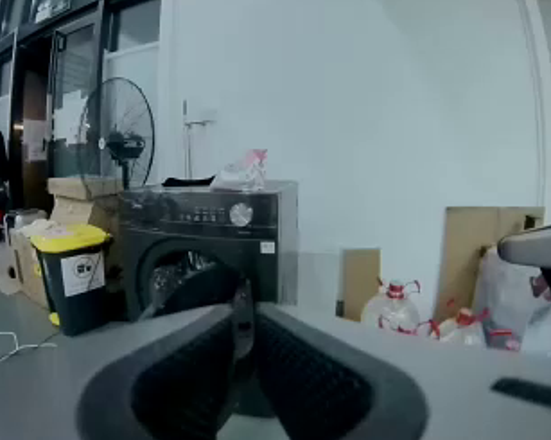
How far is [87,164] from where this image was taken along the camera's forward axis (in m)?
2.163

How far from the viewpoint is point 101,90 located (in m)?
2.028

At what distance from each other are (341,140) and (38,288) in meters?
2.086

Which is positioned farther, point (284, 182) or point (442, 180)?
point (442, 180)

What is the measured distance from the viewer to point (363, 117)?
1.368 metres

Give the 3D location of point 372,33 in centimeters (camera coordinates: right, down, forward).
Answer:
(57.4, -101.6, 126.6)

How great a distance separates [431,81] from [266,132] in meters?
0.967

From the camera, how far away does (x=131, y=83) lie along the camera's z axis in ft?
6.380

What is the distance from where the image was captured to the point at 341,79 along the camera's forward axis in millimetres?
1349

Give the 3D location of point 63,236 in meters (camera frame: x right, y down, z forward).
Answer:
(-1.137, 0.125, 1.215)

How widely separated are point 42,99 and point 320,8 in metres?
3.498

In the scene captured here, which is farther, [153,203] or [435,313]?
[435,313]

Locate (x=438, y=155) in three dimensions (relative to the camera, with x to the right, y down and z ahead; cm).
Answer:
(88.5, -32.1, 133.5)

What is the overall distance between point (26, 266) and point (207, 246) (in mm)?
1576

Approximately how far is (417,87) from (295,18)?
80.1 cm

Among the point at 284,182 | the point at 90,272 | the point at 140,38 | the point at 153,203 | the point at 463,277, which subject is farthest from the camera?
the point at 140,38

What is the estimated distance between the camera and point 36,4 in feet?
6.962

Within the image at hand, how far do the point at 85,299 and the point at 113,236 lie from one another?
46.7cm

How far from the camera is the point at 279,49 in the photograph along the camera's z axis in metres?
1.380

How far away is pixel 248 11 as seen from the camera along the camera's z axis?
4.485 feet

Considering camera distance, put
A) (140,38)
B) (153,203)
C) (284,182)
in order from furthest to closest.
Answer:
(140,38)
(284,182)
(153,203)

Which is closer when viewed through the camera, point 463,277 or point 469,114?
point 469,114

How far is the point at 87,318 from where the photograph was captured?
51.17 inches
